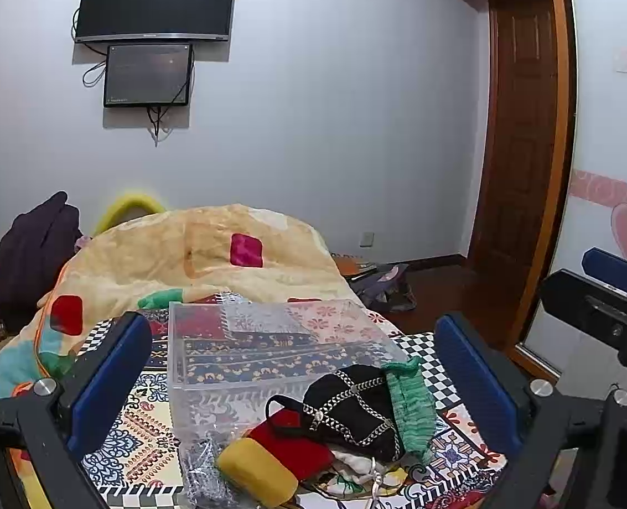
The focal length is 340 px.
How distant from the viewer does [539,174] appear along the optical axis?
1643 mm

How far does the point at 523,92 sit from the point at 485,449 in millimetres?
2105

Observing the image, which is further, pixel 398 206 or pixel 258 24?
pixel 398 206

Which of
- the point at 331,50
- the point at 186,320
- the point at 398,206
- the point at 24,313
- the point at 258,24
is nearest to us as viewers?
the point at 186,320

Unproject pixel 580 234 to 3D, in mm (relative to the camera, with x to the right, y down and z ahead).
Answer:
(999, -40, 983)

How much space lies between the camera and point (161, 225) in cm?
78.3

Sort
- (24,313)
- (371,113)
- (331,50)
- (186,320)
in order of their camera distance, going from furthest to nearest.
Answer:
1. (371,113)
2. (331,50)
3. (24,313)
4. (186,320)

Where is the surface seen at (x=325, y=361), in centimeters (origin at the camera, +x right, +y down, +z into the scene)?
(1.7, 14.5, 44.8)

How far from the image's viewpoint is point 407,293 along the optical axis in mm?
1711

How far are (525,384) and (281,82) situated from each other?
1.646 metres

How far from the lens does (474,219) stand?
2.207 metres

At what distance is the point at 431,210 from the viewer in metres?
2.119

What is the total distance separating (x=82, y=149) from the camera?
3.998 feet

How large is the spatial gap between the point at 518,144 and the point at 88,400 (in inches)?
89.31

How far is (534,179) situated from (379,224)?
1011mm

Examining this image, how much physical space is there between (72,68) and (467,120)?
7.606ft

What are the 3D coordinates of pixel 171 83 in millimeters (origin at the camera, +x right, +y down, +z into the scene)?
(-599, -714, 1214)

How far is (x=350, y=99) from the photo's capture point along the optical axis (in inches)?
64.12

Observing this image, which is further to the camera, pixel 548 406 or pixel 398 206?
pixel 398 206

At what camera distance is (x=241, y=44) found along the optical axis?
1.323 meters

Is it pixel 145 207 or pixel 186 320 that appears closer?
pixel 186 320

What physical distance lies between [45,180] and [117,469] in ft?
5.000

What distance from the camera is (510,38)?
1606 mm
